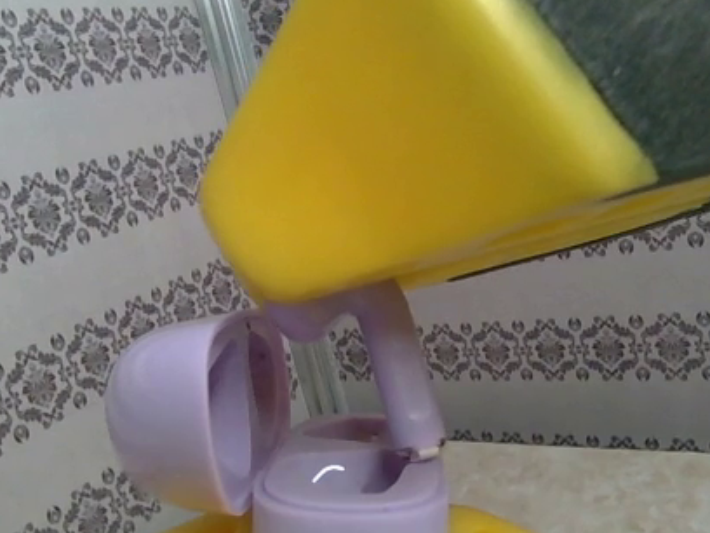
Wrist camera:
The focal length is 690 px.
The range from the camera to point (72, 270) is 23.7 in.
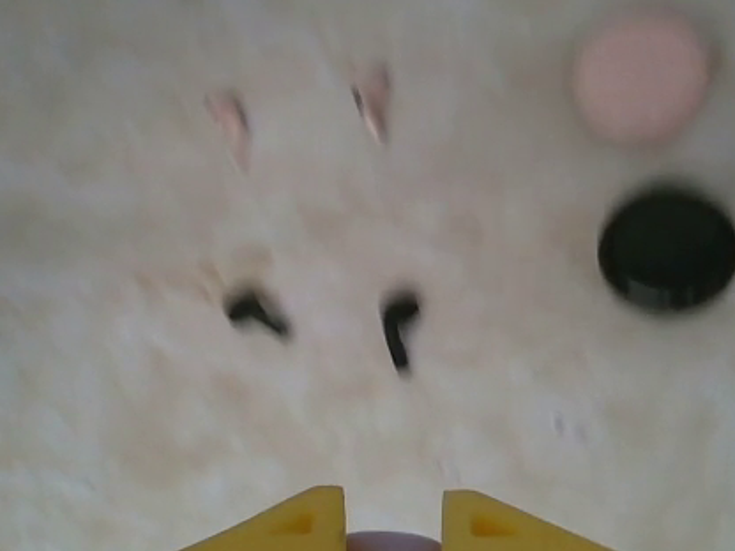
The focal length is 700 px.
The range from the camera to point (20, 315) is 14.5 in.
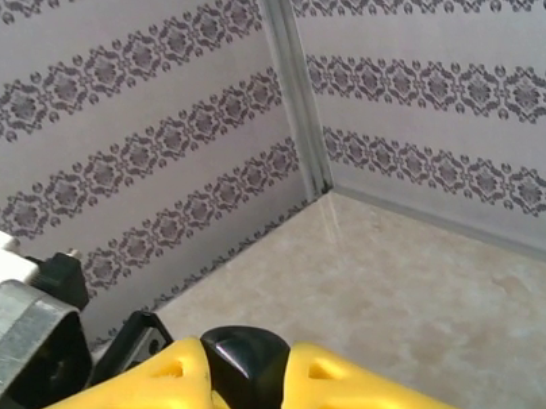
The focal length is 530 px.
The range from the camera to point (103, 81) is 28.3 in.
